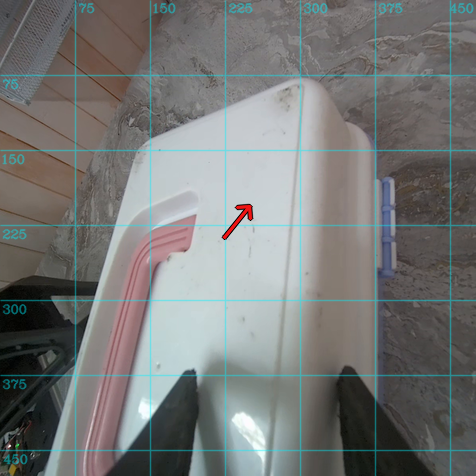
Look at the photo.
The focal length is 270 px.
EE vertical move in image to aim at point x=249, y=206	Up.
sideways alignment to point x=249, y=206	0.3 cm left.
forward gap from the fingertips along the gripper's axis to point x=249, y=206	3.9 cm.
